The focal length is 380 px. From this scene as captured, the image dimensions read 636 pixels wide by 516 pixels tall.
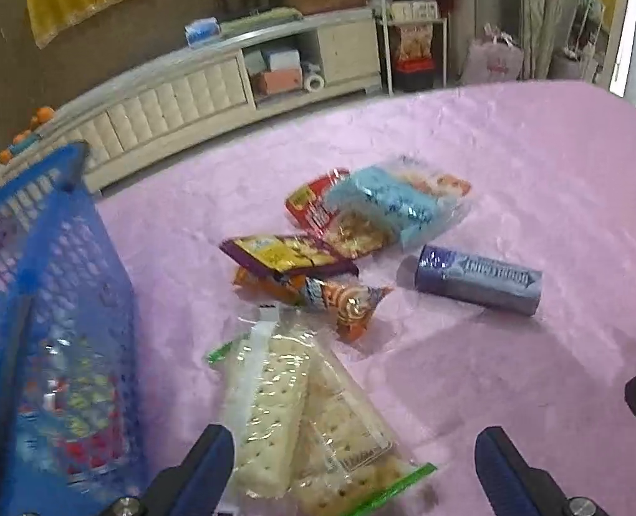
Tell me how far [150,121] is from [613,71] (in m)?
1.827

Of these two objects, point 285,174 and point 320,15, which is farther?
point 320,15

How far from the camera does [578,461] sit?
0.118 metres

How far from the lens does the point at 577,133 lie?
0.331m

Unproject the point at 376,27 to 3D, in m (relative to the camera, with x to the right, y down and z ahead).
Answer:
(0.196, -0.898, 1.268)

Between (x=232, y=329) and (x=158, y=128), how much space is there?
1252 millimetres

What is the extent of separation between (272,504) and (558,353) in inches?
6.01

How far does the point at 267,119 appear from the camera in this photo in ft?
4.546

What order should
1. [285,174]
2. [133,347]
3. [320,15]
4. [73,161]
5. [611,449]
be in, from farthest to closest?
[320,15] > [285,174] > [133,347] > [73,161] > [611,449]

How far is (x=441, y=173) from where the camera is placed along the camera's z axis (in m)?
0.232

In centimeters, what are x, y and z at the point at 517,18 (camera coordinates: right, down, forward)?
(83.3, -112.9, 130.4)

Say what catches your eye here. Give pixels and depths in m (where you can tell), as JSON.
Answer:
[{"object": "purple-yellow pack", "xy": [284, 255], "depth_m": 0.202}, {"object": "blue mesh basket", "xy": [35, 258]}, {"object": "light blue bag", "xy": [396, 205], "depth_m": 0.212}, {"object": "purple tube", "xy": [477, 280], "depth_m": 0.187}, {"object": "orange pack", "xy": [340, 298], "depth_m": 0.182}]

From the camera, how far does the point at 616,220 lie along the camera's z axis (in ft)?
0.741

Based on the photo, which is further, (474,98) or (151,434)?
(474,98)

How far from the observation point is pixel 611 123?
35.1cm

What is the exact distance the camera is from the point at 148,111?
1.175 m

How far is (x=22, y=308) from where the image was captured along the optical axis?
0.094 metres

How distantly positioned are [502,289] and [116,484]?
0.661 ft
